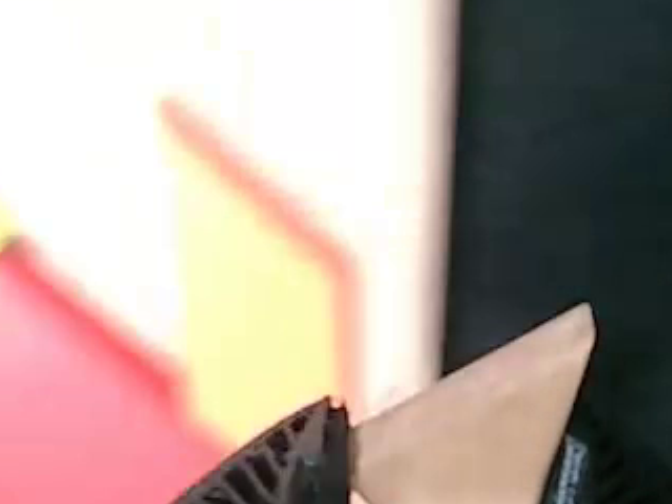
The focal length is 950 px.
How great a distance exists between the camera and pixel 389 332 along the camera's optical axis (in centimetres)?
14.4

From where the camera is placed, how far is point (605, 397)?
0.486 ft

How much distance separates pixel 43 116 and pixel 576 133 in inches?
2.92

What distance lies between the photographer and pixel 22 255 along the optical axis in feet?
0.488

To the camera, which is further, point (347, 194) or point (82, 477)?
point (82, 477)

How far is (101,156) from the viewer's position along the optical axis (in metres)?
0.141

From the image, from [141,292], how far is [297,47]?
0.149 ft

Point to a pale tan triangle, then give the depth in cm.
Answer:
(473, 444), 11.7 cm

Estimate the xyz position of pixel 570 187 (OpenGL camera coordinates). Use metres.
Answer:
(0.033, 0.009, -0.135)

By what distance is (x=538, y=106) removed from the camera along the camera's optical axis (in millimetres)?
131

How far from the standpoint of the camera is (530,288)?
0.467 feet

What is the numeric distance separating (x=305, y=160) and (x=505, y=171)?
0.028 metres

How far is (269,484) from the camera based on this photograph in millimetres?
114

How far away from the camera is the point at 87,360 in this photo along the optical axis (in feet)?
0.505

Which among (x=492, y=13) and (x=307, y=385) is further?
(x=307, y=385)

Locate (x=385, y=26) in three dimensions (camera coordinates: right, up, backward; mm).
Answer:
(7, 29, -126)
